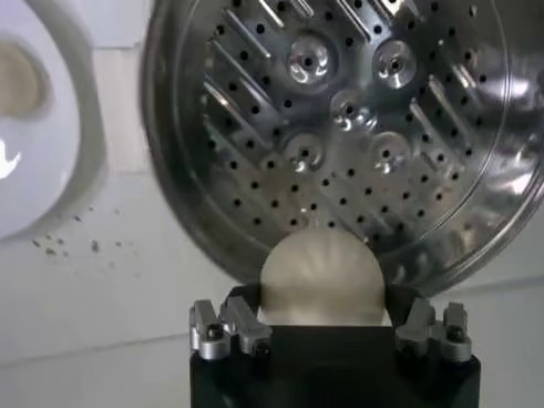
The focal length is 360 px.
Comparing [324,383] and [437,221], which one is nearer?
[324,383]

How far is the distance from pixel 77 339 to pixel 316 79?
49.4 centimetres

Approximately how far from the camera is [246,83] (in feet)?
0.94

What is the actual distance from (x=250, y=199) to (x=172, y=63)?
0.394 feet

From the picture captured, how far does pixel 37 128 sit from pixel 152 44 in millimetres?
255

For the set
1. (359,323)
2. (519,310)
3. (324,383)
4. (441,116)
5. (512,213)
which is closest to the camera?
(324,383)

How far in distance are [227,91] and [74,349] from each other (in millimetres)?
461

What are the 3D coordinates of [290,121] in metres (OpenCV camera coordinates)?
(0.016, -0.067, 0.296)

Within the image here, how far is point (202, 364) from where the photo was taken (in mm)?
141

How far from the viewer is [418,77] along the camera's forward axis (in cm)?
28.3

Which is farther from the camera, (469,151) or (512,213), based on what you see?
(469,151)

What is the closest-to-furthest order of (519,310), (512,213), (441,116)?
(512,213) → (441,116) → (519,310)

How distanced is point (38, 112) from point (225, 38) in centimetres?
26.3

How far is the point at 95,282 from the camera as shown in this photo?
50.6 centimetres

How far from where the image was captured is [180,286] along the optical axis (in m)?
0.51

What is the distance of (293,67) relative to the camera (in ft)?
0.93

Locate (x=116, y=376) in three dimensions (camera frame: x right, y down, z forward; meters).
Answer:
(-0.191, 0.214, 0.467)

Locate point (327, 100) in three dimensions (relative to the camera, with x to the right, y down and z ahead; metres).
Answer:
(0.045, -0.084, 0.290)

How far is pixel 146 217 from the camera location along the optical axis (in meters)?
0.48

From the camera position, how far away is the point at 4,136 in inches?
17.07

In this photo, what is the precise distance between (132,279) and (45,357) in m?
0.15

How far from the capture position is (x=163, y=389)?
17.35 inches

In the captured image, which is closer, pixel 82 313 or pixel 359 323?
pixel 359 323
